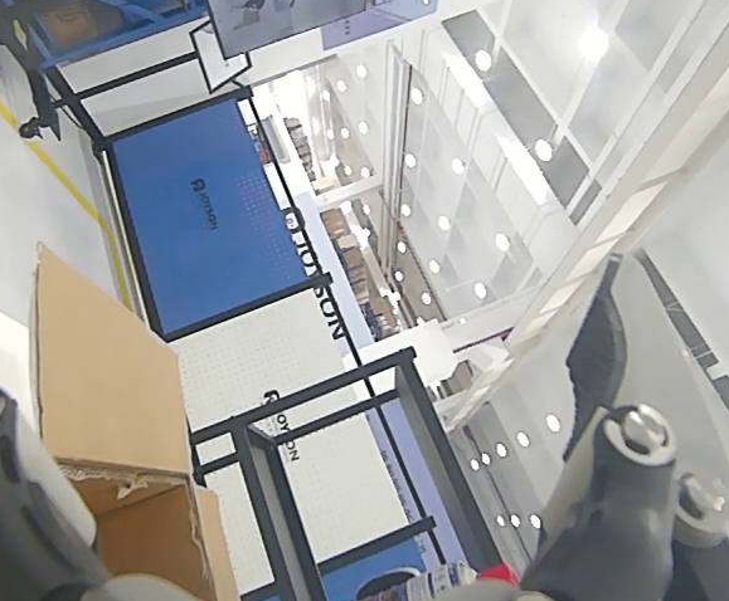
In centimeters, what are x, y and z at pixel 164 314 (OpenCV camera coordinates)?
(-118.8, 8.9, 352.8)

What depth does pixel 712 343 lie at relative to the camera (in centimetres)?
560.2

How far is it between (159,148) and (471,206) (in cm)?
365.5

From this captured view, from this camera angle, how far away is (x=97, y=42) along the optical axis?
311.2cm

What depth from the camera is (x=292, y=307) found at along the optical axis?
3482 millimetres

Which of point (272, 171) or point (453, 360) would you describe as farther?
point (453, 360)

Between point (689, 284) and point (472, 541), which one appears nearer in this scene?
point (472, 541)

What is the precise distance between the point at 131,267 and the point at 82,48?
1348 millimetres

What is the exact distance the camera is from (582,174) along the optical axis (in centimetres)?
566.8

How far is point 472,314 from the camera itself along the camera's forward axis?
6551 mm

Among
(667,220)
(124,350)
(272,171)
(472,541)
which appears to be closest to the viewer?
(124,350)

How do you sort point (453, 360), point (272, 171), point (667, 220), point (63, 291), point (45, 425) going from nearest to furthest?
point (45, 425), point (63, 291), point (272, 171), point (667, 220), point (453, 360)

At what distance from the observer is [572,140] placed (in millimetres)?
5450

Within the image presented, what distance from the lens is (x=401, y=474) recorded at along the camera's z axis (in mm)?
3222

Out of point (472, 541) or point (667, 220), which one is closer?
point (472, 541)

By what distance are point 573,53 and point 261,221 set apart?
123.73 inches

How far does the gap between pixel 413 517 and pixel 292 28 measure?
2.575m

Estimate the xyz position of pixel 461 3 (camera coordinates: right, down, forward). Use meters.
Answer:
(0.626, -1.891, 3.709)

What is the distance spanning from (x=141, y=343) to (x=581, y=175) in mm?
5784

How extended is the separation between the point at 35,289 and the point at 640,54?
205.44 inches

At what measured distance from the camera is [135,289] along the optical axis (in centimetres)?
369.0

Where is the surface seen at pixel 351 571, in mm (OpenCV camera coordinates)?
(-65, 1312, 3052)

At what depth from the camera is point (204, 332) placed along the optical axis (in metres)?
3.473
